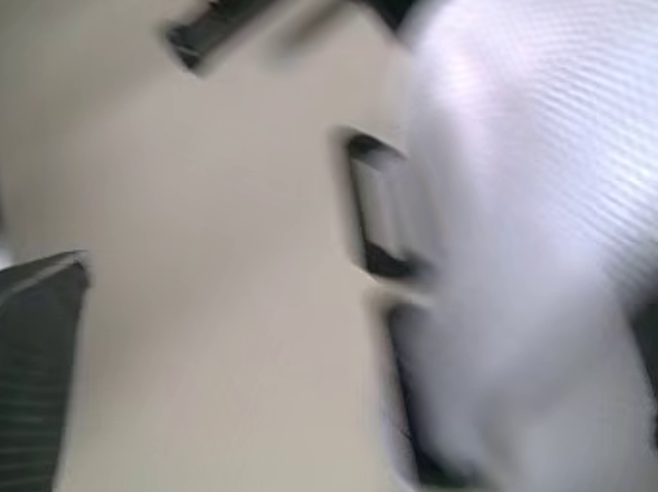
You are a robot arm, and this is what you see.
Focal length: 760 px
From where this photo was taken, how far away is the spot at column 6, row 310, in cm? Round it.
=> about 8 cm
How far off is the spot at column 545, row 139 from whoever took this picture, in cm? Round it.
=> about 11 cm
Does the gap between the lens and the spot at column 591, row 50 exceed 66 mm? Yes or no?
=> yes
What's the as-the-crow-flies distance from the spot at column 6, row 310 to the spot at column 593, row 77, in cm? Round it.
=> about 8 cm
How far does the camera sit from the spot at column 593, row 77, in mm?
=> about 103 mm
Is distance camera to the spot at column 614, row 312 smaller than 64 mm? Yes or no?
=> no
